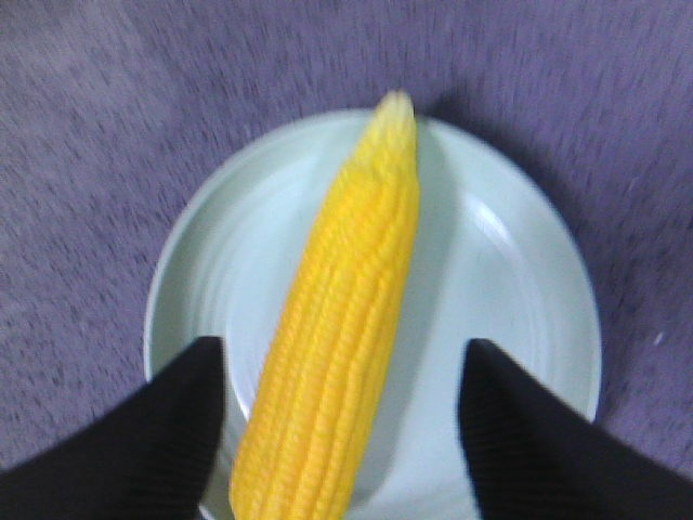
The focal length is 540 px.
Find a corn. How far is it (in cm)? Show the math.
Location: (304, 441)
Endpoints: (288, 297), (395, 329)
Span in the image = sqrt((395 - 288)^2 + (329 - 297)^2) = 112 px
Real span: about 4.4 cm
Distance from the camera = focal length * real span / span in the image = 540 * 4.4 / 112 = 21.2 cm
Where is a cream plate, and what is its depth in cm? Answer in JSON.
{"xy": [499, 275], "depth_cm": 22.8}
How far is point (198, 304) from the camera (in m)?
0.251
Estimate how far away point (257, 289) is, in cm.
25.2
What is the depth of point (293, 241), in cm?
25.0
